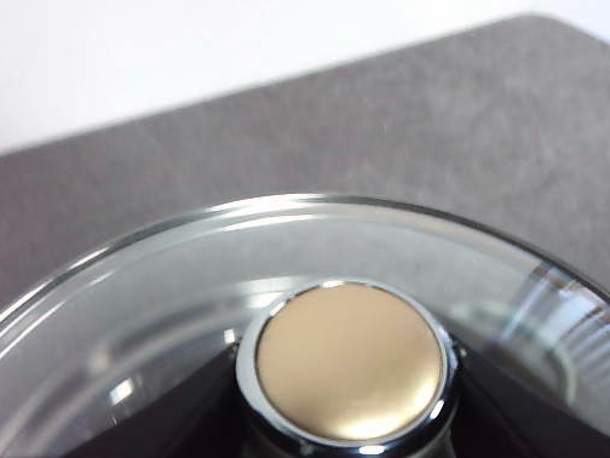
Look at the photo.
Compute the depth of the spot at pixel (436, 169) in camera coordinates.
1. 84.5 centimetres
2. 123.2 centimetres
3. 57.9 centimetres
3
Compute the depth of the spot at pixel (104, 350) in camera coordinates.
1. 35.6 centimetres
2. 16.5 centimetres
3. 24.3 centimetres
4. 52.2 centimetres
2
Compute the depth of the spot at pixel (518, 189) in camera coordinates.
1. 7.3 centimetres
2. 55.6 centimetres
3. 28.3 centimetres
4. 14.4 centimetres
2
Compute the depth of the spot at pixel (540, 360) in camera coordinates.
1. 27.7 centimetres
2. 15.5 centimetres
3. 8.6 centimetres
2
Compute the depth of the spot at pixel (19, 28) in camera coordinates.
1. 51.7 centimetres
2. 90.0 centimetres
1
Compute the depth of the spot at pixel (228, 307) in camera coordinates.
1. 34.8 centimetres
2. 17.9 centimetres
2
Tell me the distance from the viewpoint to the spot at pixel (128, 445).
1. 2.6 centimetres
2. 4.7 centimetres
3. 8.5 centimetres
3
